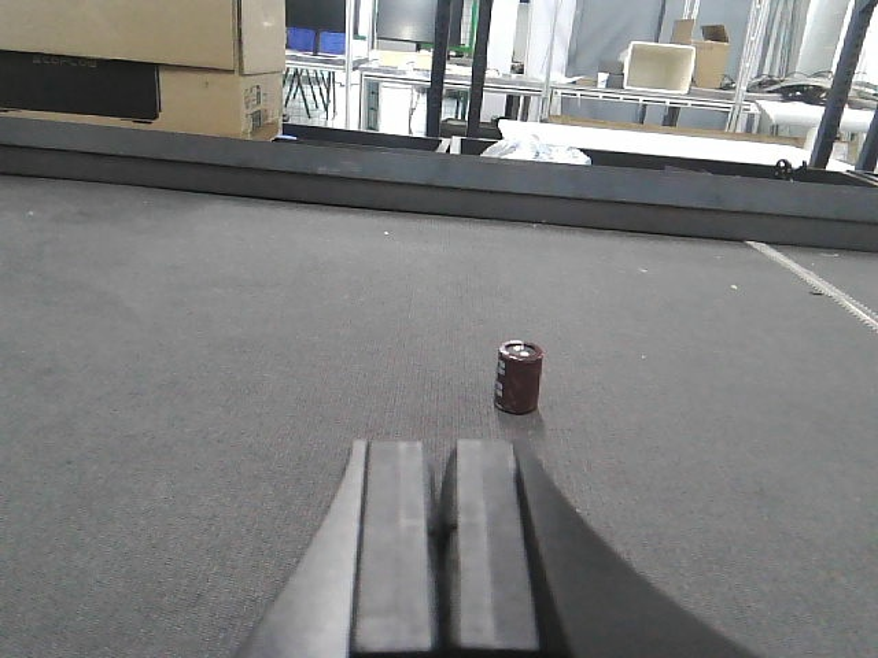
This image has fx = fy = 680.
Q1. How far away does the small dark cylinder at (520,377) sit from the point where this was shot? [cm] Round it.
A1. That's 44 centimetres.

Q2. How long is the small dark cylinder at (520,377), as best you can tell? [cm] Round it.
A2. I'd say 5 centimetres.

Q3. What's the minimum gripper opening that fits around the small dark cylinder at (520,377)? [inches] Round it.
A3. Somewhere near 1 inch.

